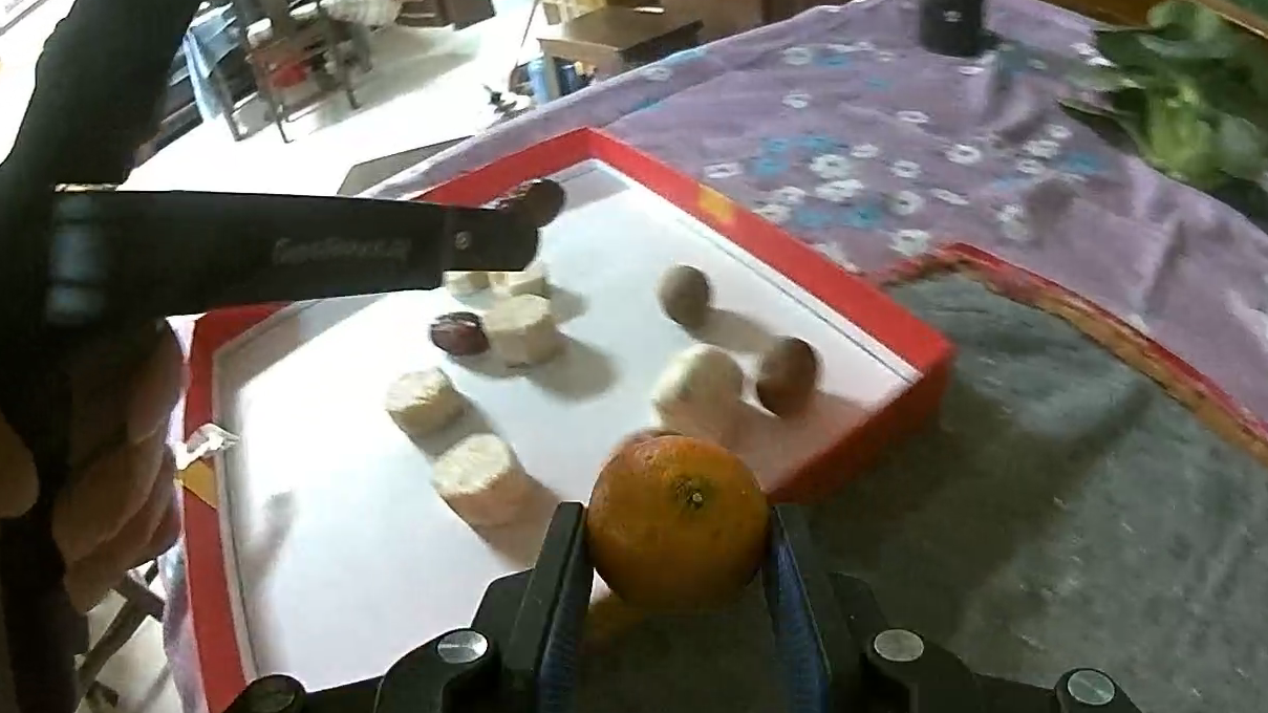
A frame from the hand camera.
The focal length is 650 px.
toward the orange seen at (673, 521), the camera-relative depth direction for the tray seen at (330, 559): closer
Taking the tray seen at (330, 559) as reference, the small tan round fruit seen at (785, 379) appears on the right side in the photo.
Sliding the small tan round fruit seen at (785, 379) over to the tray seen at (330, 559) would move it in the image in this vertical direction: down.
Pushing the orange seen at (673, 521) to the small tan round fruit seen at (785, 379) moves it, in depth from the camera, farther
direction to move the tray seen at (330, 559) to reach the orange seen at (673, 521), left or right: right
